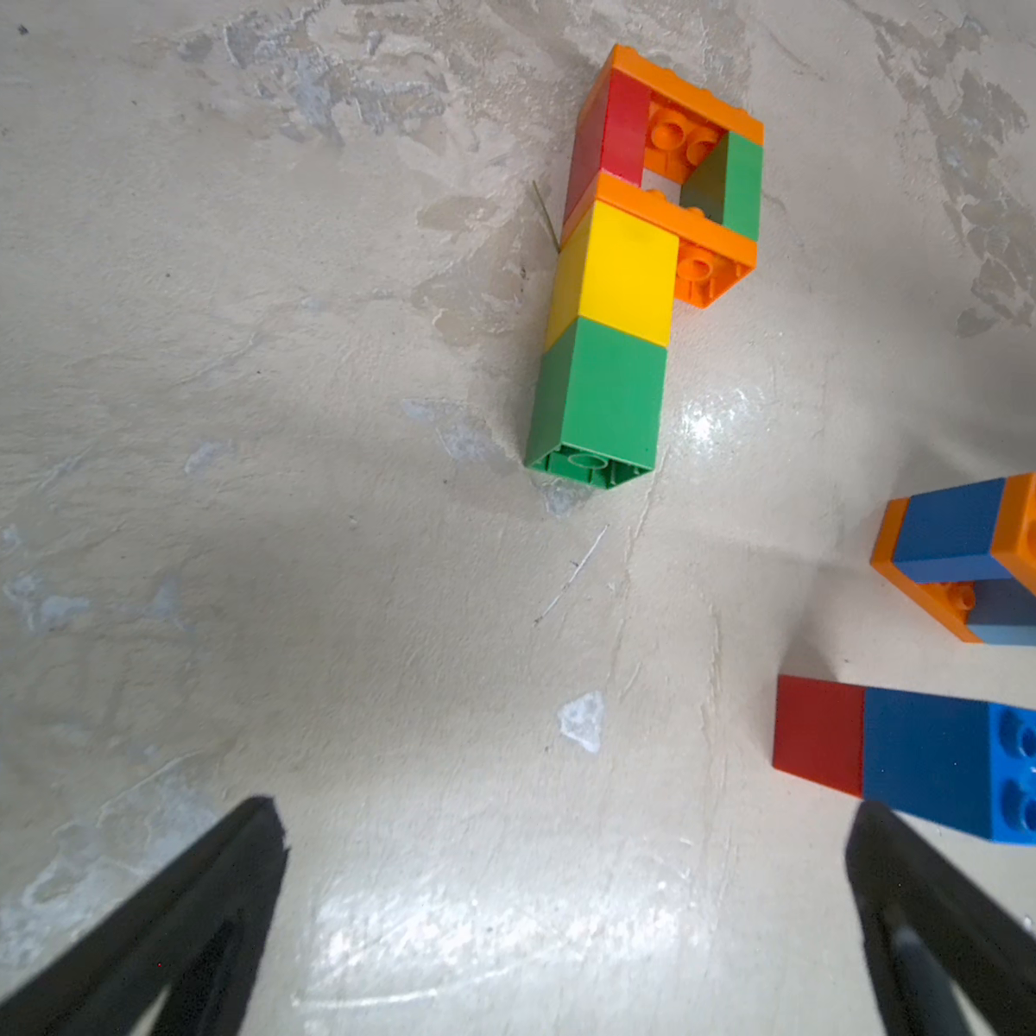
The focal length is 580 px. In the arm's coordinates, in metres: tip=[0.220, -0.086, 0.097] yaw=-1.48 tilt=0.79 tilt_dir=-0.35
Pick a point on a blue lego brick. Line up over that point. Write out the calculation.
Blue lego brick: pixel (968, 764)
Where the gripper would land: (458, 750)
Offset right in the image: about 0.117 m
Offset up in the image: about -0.001 m
Image right, in the arm's axes = (cos(yaw), sin(yaw)) = (cos(-1.48), sin(-1.48)) = (0.091, -0.996)
Image up, in the arm's axes = (-sin(yaw), cos(yaw)) = (0.996, 0.091)
Move = offset right * image right + offset up * image up = 0.117 * (0.091, -0.996) + (-0.001) * (0.996, 0.091) = (0.010, -0.117) m
Goal = tip + move = (0.220, -0.086) + (0.010, -0.117) = (0.230, -0.203) m
Distance to move = sqrt(0.010^2 + (-0.117)^2) = 0.117 m
Lined up before the move (within 0.02 m)? 0.117 >= 0.02, so no
